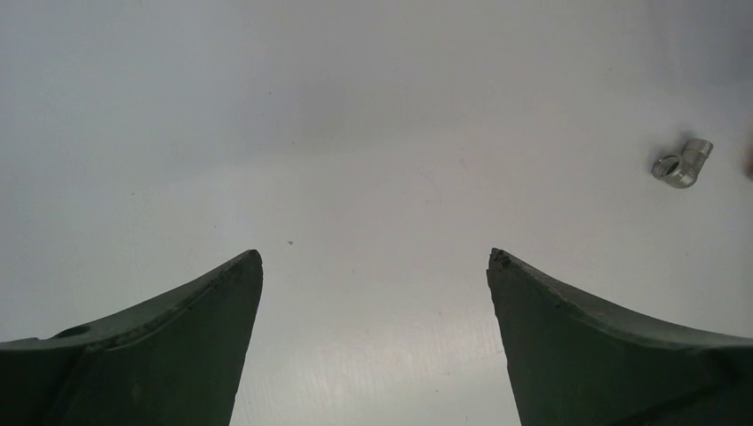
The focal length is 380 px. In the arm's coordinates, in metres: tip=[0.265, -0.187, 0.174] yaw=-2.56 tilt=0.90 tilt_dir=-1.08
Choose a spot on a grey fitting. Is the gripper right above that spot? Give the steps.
Grey fitting: pixel (676, 169)
Where the gripper would land: (353, 239)
Gap right in the picture ≈ 0.277 m
Gap up in the picture ≈ 0.059 m
Picture right, in the arm's axes = (cos(yaw), sin(yaw)) = (cos(-2.56), sin(-2.56)) = (-0.836, -0.549)
Picture up, in the arm's axes = (-sin(yaw), cos(yaw)) = (0.549, -0.836)
Move = gap right × picture right + gap up × picture up = 0.277 × (-0.836, -0.549) + 0.059 × (0.549, -0.836) = (-0.199, -0.201) m
New position = tip + move = (0.265, -0.187) + (-0.199, -0.201) = (0.066, -0.388) m
Length of the move = √((-0.199)² + (-0.201)²) = 0.283 m
Lined up (within 0.02 m)? 0.283 ≥ 0.02, so no
